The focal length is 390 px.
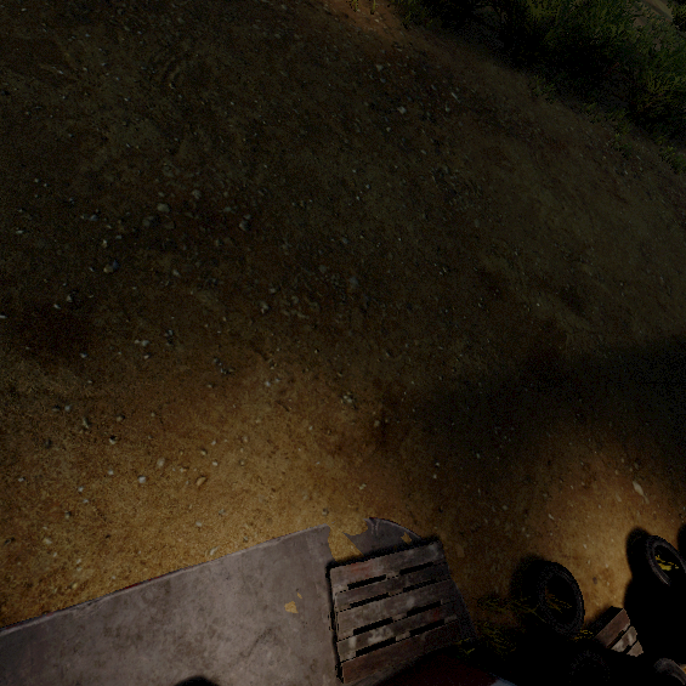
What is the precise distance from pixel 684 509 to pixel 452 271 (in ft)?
16.3

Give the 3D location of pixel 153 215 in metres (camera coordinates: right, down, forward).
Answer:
(-1.92, -1.29, 3.94)

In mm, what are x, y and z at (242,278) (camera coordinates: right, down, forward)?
(-1058, -674, 4081)

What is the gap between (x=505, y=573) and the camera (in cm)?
409

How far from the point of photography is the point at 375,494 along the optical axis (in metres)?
3.86

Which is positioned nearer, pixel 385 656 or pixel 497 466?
pixel 385 656

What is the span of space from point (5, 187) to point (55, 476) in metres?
2.60

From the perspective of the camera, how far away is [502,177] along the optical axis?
23.8ft

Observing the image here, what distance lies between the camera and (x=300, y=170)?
16.5 ft

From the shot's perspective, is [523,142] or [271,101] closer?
[271,101]

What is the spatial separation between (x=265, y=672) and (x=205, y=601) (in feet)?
2.28

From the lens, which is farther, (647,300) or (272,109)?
(647,300)

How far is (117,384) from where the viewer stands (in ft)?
10.7

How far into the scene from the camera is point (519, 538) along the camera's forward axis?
4.32 metres

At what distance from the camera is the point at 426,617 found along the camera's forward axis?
346cm

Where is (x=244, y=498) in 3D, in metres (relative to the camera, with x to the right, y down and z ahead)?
(-0.85, 1.34, 3.34)

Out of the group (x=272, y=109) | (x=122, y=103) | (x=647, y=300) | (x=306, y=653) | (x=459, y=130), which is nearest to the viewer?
(x=306, y=653)

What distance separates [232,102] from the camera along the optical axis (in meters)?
5.03

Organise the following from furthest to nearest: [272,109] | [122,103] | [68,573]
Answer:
1. [272,109]
2. [122,103]
3. [68,573]

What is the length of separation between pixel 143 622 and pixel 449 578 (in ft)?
8.57

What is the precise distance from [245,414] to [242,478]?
57 cm

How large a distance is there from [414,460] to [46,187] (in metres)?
4.48

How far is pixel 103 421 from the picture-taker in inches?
123
